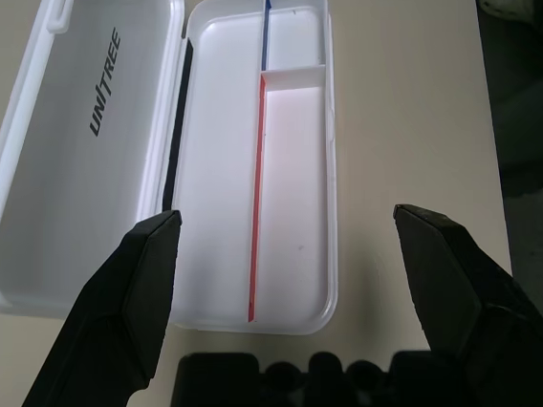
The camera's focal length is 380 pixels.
1. Judge whether pixel column 365, row 402 lies more than 10 centimetres away from the camera. (yes/no)
no
2. farther from camera: pixel column 197, row 378 or pixel column 416, row 185?
pixel column 416, row 185
3. Give the depth of pixel column 247, row 283 relative to the camera.
approx. 17.9 centimetres
4. Tell me how far it is between pixel column 240, row 318 and pixel column 197, row 378.
approx. 11.3 centimetres
5. Is pixel column 518, row 38 more distant from the camera than 51 centimetres? (yes/no)
yes
6. How do pixel column 240, row 318 and pixel column 503, row 67 compare, which is closer to the camera?
pixel column 240, row 318
7. Compute the norm of the vector from pixel column 518, row 38 to pixel column 503, row 67.
approx. 11.0 centimetres
8. Work out how far pixel column 247, row 283 is from pixel column 416, row 185.
approx. 9.6 centimetres
